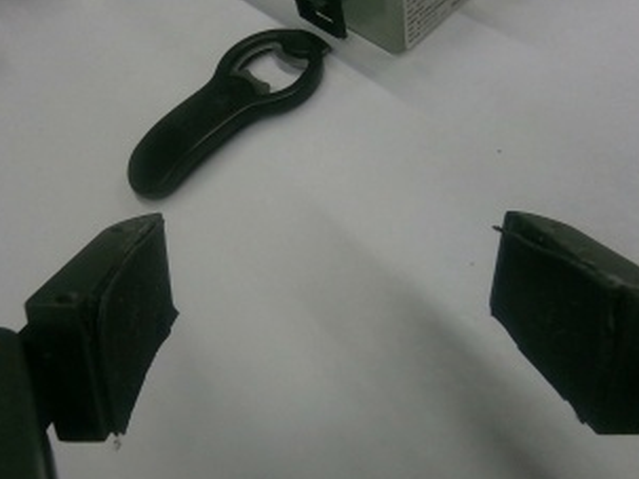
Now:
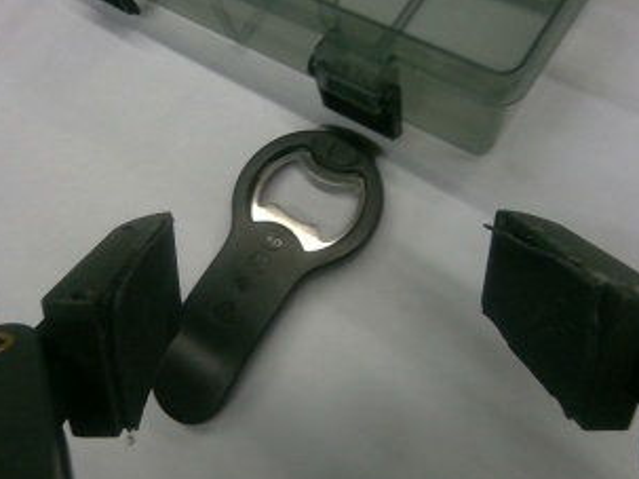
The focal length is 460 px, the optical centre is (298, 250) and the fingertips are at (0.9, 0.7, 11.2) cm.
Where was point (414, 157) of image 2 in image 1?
[352, 54]
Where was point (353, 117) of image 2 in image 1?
[316, 23]
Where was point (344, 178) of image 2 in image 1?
[298, 60]
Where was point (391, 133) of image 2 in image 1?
[338, 35]
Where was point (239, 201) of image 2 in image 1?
[222, 62]
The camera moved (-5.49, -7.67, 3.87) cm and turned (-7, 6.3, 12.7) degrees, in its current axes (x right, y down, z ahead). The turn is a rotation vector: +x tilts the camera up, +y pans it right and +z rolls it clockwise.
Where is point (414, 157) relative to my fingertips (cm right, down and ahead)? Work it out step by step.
Same point in image 1: (352, 54)
Lens distortion: small
Corrected for the turn = (352, 54) rotated by (7, -6.3, -12.7) degrees = (250, -18)
Parallax in y = -18 − 157 = -175 px
Pixels from centre = -18 − 250 = -268 px
Depth = (focal length × move down − pixels from centre × move ahead) / parallax = (460 × (-7.67) − (-268) × 3.87) / (-175) = (-3528.2 − (-1037.16)) / (-175) = -2491.04 / (-175) = 14.2 cm
Right of the camera = (x − centre x) × depth / focal length = (414 − 298) × 14.2 / 460 = 3.6 cm
Down from the camera = (y − centre y) × depth / focal length = (157 − 250) × 14.2 / 460 = -2.9 cm
From the fingertips = (right, down, depth) − fingertips = (3.6, -2.9, 14.2) − (0.9, 0.7, 11.2) = (2.7, -3.6, 3.0) cm
Between the fingers? no
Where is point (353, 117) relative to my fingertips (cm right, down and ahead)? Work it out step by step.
Same point in image 1: (316, 23)
Lens distortion: small
Corrected for the turn = (316, 23) rotated by (7, -6.3, -12.7) degrees = (204, -46)
Parallax in y = -46 − 117 = -163 px
Pixels from centre = -46 − 250 = -296 px
Depth = (focal length × move down − pixels from centre × move ahead) / parallax = (460 × (-7.67) − (-296) × 3.87) / (-163) = (-3528.2 − (-1145.52)) / (-163) = -2382.68 / (-163) = 14.6 cm
Right of the camera = (x − centre x) × depth / focal length = (353 − 298) × 14.6 / 460 = 1.7 cm
Down from the camera = (y − centre y) × depth / focal length = (117 − 250) × 14.6 / 460 = -4.2 cm
From the fingertips = (right, down, depth) − fingertips = (1.7, -4.2, 14.6) − (0.9, 0.7, 11.2) = (0.8, -4.9, 3.4) cm
Between the fingers? no
